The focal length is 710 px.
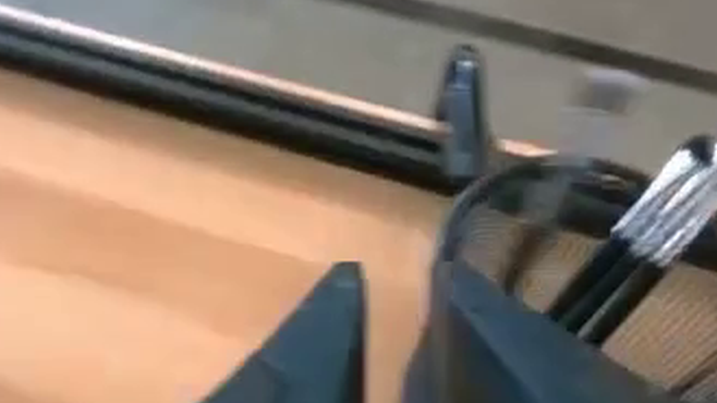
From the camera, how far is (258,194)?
297 millimetres

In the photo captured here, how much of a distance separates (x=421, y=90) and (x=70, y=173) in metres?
1.238

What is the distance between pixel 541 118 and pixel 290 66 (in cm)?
53.9

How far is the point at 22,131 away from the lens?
31.8 centimetres

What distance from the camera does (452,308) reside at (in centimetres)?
9.1

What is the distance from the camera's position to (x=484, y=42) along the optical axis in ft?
5.231

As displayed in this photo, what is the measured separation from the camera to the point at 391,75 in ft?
4.967

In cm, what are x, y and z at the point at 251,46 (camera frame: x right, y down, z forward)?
(-23.4, -34.0, 153.8)

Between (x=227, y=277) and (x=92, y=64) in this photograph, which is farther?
(x=92, y=64)

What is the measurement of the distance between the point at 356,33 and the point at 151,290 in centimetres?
137.6

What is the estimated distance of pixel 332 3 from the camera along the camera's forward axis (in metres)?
1.635

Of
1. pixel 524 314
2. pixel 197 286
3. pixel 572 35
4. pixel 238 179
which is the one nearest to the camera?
pixel 524 314

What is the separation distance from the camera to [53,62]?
330 mm

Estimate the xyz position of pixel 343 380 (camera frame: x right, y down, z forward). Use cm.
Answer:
(-0.2, 1.7, 6.9)

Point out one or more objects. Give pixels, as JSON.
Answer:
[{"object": "mesh cup", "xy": [681, 319]}]

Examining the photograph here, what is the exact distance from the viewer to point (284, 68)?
1.504m

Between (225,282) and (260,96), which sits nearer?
(225,282)

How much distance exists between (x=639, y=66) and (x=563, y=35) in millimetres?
182
